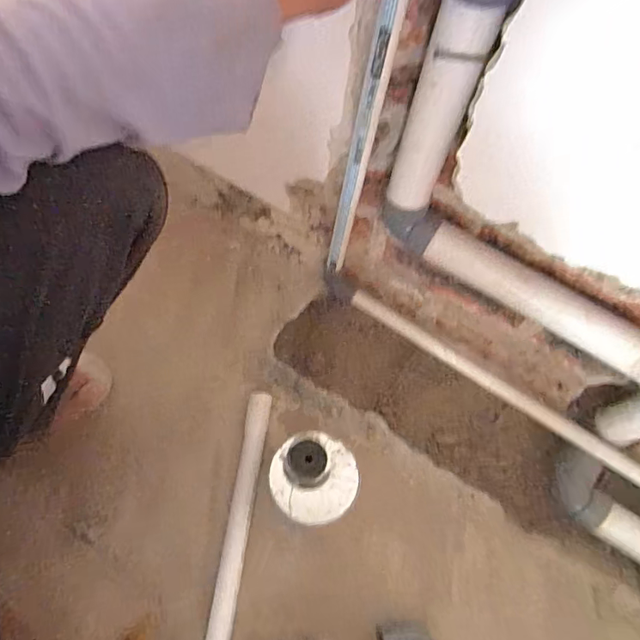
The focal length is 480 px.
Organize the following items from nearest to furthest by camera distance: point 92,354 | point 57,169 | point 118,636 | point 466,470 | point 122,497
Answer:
point 57,169 < point 118,636 < point 122,497 < point 92,354 < point 466,470

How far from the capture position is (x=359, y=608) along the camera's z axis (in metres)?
0.54

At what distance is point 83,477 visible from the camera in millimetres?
564

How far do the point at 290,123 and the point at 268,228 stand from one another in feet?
0.72

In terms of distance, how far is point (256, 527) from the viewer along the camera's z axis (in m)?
0.59

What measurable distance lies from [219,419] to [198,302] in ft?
0.62

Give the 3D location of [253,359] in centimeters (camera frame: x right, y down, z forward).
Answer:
(-9.7, 5.8, 68.6)

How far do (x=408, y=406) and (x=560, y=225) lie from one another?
1.296 feet

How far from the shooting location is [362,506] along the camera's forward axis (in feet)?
1.98

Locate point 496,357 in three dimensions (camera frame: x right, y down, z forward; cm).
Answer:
(24.9, 5.5, 69.7)

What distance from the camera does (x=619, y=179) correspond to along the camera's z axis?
0.39 metres

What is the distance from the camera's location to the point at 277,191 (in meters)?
0.64

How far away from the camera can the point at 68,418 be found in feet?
1.93

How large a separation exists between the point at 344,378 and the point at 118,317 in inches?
14.22

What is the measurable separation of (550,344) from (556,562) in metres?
0.27

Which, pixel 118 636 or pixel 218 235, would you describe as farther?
pixel 218 235

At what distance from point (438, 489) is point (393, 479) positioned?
57mm

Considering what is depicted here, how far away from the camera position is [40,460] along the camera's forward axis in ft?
1.83

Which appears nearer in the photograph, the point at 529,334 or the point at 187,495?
the point at 187,495

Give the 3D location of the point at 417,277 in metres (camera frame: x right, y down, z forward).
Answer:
(0.138, -0.058, 0.698)

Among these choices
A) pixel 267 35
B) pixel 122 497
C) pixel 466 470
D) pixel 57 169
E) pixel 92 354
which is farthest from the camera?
pixel 466 470

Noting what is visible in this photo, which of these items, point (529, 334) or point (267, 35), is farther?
point (529, 334)

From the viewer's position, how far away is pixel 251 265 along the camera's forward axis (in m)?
0.76
